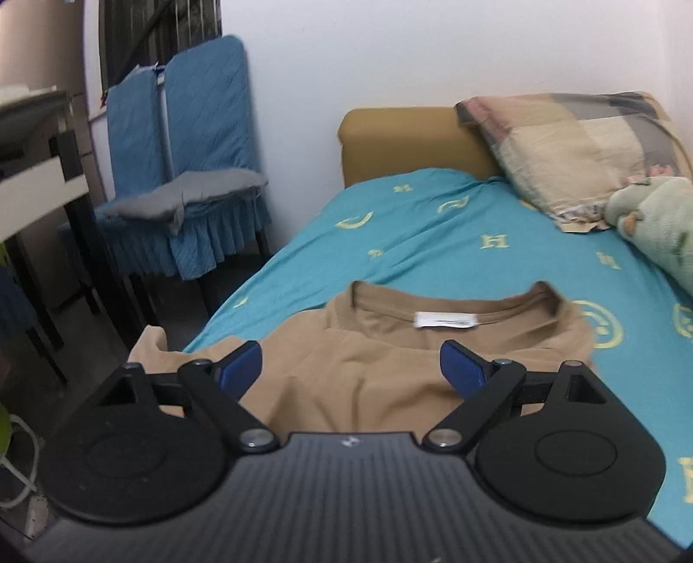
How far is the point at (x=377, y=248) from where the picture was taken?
approximately 43.1 cm
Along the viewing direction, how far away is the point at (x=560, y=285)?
approximately 33.4 cm
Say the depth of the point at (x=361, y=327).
approximately 28.5 cm
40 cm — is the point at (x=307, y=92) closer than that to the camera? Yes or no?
no
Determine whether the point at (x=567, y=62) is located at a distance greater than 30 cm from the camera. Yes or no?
yes
